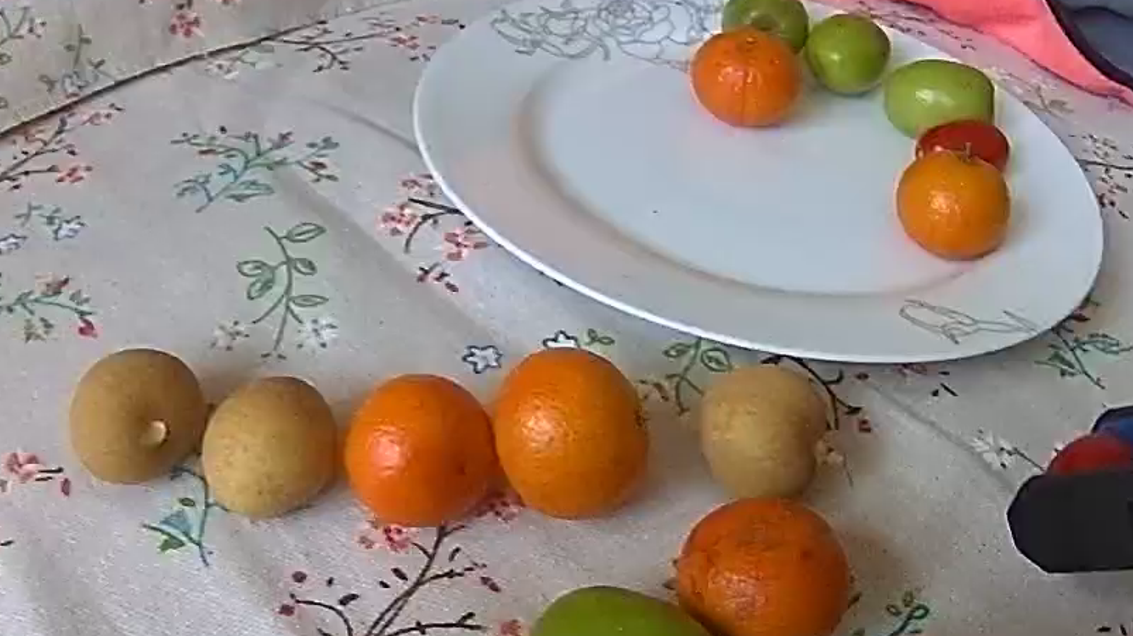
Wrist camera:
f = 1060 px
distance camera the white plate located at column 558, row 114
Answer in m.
0.309 m.
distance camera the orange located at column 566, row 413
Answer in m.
0.198 m.
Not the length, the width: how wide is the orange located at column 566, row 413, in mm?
28 mm.
